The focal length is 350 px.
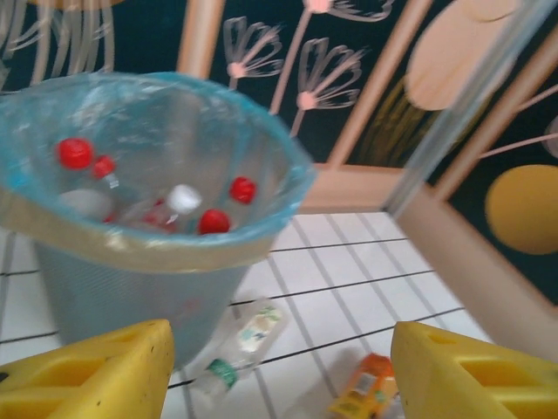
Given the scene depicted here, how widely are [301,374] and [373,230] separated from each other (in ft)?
1.436

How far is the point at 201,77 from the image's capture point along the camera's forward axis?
1.718 ft

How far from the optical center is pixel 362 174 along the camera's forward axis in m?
0.838

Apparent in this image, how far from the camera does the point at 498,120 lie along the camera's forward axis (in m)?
0.727

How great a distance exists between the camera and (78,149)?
1.074 ft

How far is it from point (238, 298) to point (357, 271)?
0.272 m

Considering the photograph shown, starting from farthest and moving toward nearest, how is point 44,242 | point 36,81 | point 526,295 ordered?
1. point 526,295
2. point 36,81
3. point 44,242

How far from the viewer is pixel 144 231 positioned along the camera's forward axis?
0.224m

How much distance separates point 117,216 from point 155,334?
37.1 centimetres

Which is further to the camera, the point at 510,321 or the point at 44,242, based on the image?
the point at 510,321

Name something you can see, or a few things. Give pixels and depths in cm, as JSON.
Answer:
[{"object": "bin", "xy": [113, 297], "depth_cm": 28.6}]

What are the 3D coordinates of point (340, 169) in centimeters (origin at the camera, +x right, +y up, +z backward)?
(14.5, 9.6, -79.6)

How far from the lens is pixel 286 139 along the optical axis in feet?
1.247

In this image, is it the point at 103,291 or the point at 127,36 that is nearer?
the point at 103,291

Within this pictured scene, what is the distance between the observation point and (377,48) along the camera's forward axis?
1.986 feet

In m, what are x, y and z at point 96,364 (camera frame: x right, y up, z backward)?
(-0.037, -0.031, -0.070)

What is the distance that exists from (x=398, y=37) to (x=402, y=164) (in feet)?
1.120

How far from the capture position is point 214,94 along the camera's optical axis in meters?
0.407
